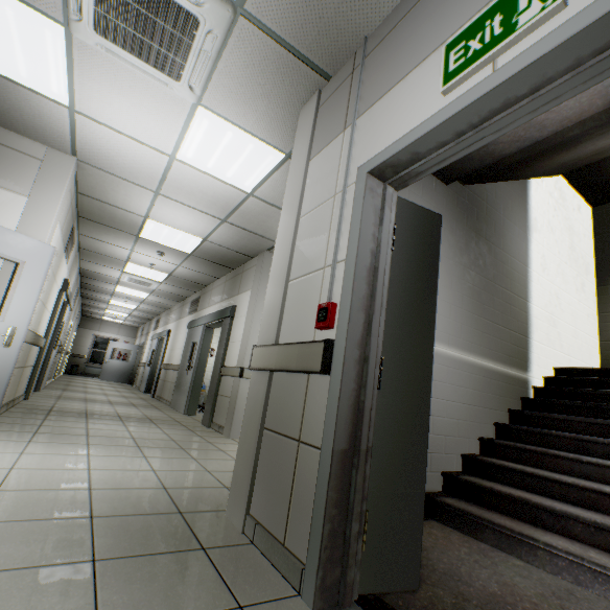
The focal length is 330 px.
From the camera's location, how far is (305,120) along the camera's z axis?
2869 millimetres

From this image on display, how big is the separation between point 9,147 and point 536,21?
5.12 meters

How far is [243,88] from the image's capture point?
2.91 metres

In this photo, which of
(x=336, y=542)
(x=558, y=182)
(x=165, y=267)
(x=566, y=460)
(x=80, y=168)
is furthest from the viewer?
(x=165, y=267)

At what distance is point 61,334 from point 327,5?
9550 millimetres

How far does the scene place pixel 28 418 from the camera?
4426mm

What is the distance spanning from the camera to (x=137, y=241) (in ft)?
22.2

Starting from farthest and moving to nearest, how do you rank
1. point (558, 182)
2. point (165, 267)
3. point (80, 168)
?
1. point (165, 267)
2. point (558, 182)
3. point (80, 168)

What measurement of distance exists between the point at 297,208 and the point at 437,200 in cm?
192

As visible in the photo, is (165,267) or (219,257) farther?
(165,267)

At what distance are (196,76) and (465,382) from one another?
12.5 feet

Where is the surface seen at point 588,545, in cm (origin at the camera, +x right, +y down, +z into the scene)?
(187, 158, 215)

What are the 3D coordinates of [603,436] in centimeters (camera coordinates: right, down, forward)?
(285, 126, 315)

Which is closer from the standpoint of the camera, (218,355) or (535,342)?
(535,342)

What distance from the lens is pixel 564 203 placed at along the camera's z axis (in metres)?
5.72

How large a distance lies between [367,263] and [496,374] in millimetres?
2989

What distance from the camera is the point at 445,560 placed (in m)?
2.01

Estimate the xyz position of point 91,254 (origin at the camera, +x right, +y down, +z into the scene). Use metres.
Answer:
(-5.04, -1.19, 7.94)

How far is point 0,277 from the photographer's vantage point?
3.71m

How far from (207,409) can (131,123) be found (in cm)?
481

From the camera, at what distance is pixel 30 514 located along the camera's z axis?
180 cm

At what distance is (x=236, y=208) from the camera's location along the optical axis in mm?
4892
